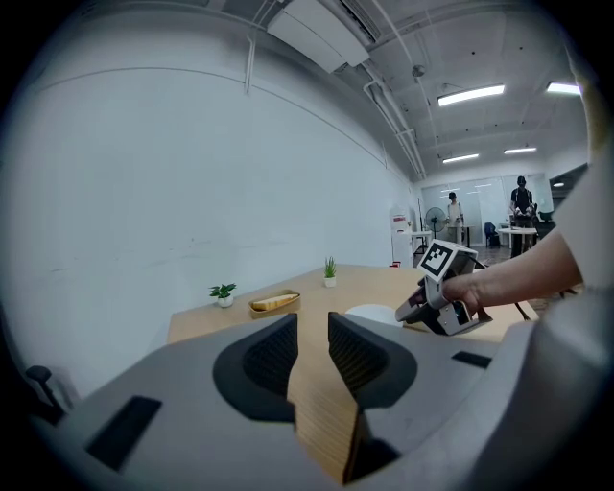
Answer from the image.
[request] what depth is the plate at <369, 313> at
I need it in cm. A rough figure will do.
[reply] about 37 centimetres
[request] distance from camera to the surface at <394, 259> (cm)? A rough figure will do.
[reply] about 234 centimetres
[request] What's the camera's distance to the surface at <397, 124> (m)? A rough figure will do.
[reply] about 2.00 metres
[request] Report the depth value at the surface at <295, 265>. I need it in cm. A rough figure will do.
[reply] about 90 centimetres
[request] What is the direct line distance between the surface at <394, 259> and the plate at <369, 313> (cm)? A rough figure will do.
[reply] about 238 centimetres
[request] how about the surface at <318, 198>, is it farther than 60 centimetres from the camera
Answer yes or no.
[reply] yes
